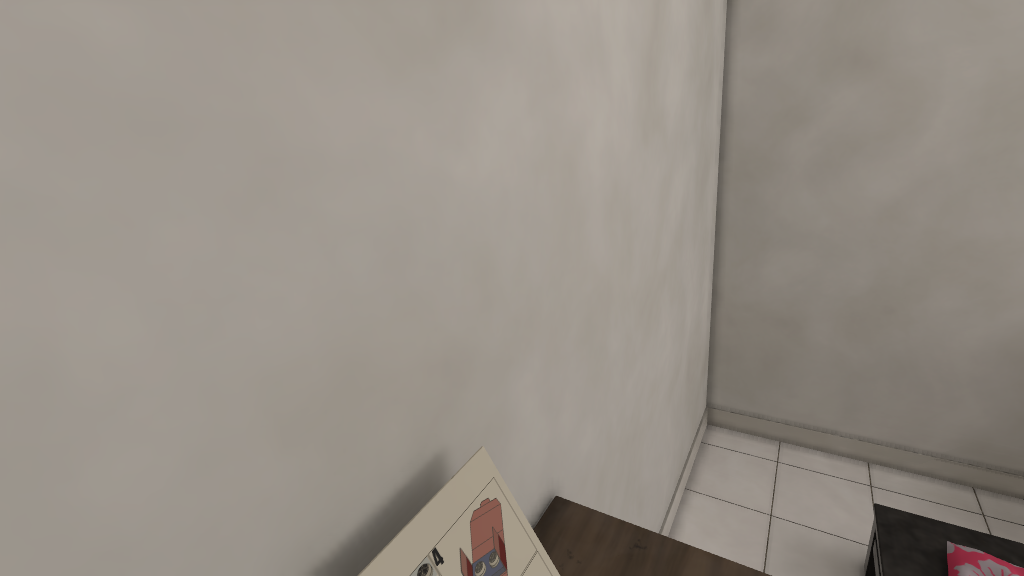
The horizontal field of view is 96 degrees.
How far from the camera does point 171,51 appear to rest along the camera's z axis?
0.257m

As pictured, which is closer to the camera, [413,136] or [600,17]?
[413,136]

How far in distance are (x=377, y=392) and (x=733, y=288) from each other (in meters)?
1.783

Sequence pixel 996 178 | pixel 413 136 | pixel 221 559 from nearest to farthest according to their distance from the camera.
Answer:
pixel 221 559 → pixel 413 136 → pixel 996 178

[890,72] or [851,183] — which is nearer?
[890,72]

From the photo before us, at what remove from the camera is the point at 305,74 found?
12.76 inches

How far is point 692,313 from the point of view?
1614 millimetres

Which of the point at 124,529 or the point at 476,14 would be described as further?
the point at 476,14

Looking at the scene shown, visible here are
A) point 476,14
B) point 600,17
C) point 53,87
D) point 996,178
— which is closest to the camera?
point 53,87

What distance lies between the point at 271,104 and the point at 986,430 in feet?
7.477

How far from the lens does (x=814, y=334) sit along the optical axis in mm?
1775

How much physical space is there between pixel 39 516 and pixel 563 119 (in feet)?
2.072

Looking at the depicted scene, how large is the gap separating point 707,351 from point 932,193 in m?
0.912

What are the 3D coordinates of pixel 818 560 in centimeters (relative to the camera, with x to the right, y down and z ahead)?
(95.9, 85.2, 145.6)

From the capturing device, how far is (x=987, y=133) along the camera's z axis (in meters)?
1.357

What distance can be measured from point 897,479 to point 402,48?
7.280 feet

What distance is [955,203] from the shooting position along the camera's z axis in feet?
4.736

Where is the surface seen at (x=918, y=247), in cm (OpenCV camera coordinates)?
(133.2, -13.3, 152.6)

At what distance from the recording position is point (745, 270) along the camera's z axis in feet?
6.003

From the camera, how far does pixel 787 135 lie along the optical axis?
161.3 cm

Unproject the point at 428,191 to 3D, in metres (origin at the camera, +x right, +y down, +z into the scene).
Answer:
(-0.079, -0.091, 0.440)

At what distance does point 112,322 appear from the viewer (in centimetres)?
24.6

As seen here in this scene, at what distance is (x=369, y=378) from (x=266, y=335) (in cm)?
10.4
